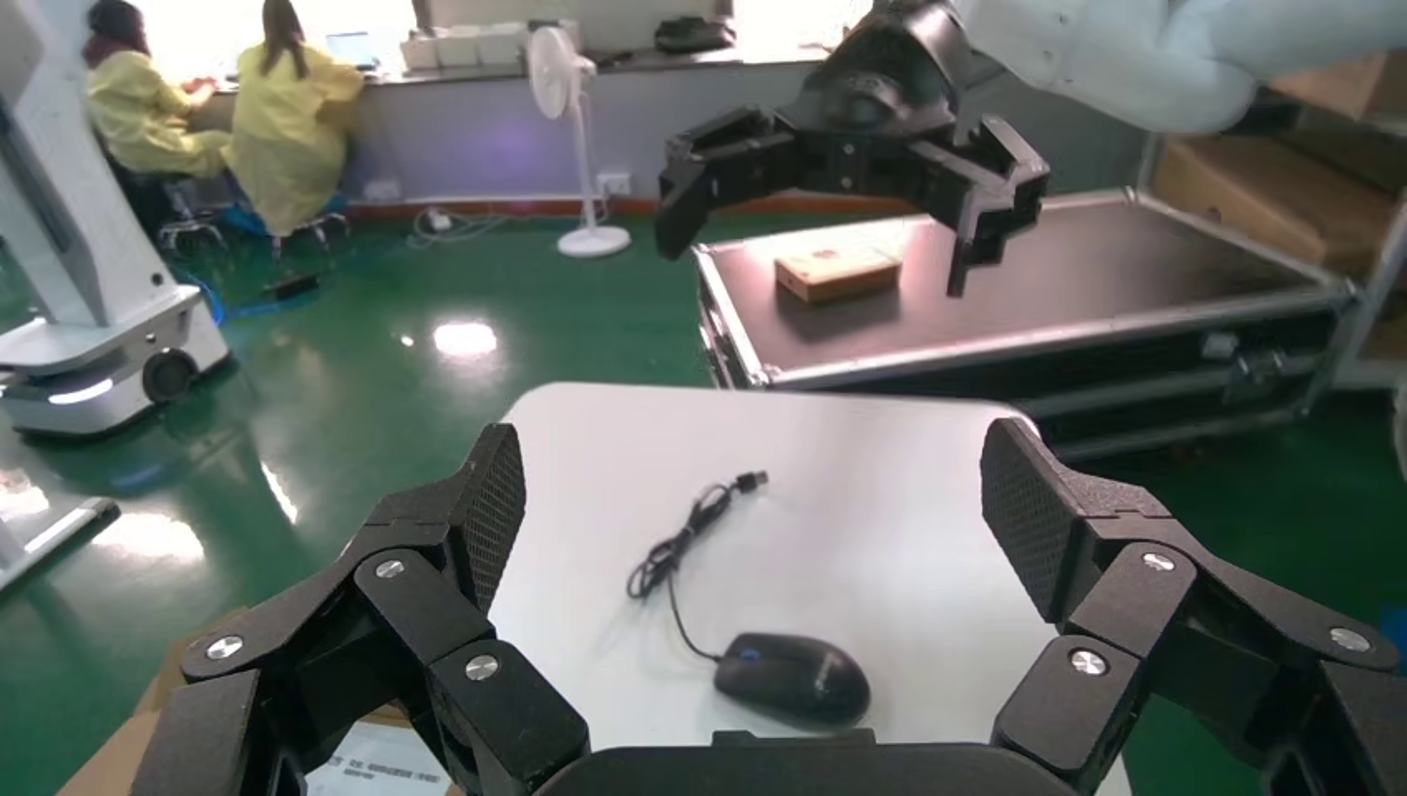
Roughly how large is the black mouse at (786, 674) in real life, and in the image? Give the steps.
Real size ≈ 11.0 cm
Opposite edges: (721, 658), (869, 695)
Size in pixels = √((869 − 721)² + (695 − 658)²) = 153 px
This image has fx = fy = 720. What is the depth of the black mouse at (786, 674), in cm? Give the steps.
Distance = focal length × real size ÷ size in pixels = 720 × 11.0 ÷ 153 = 51.8 cm
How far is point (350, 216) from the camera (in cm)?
386.7
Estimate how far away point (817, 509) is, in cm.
70.8
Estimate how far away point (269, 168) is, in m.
3.207
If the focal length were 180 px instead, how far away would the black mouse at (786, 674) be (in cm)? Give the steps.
Distance = focal length × real size ÷ size in pixels = 180 × 11.0 ÷ 153 = 12.9 cm
